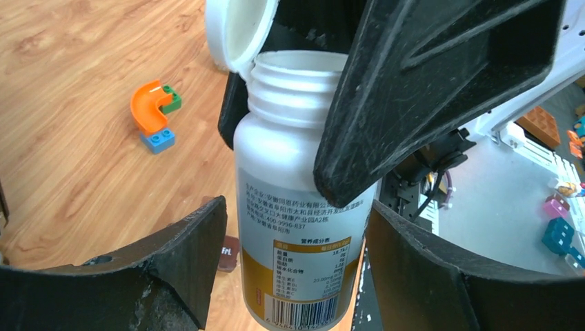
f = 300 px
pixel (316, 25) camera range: 123 mm
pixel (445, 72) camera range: 81 mm
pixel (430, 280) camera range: 77 mm
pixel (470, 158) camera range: 655 mm
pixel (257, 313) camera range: 113 mm
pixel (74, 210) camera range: 330 mm
